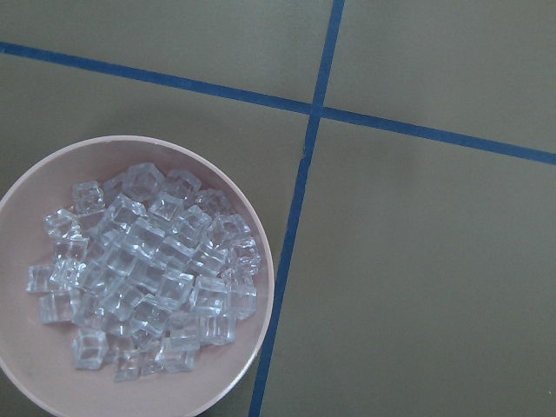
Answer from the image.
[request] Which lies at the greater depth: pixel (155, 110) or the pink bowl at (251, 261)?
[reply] Pixel (155, 110) is the more distant one.
